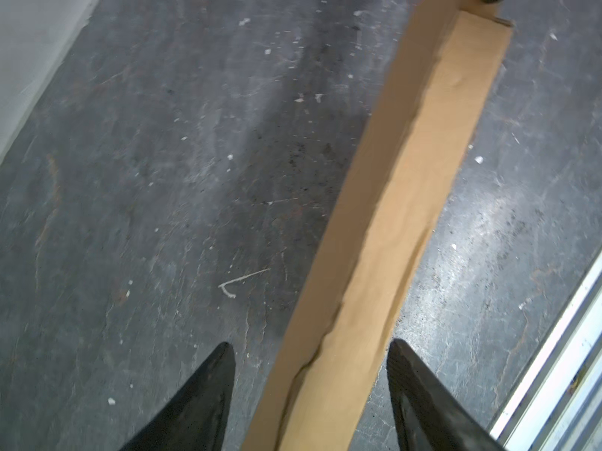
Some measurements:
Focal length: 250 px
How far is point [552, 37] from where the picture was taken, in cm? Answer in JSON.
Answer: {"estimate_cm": 27.0}
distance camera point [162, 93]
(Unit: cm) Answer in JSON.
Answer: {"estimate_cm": 34.4}
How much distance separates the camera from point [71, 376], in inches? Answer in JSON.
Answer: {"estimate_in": 14.1}
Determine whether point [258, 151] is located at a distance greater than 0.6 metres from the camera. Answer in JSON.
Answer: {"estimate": false}
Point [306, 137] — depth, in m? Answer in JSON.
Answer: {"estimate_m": 0.313}
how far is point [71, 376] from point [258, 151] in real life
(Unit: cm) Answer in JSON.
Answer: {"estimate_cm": 37.4}
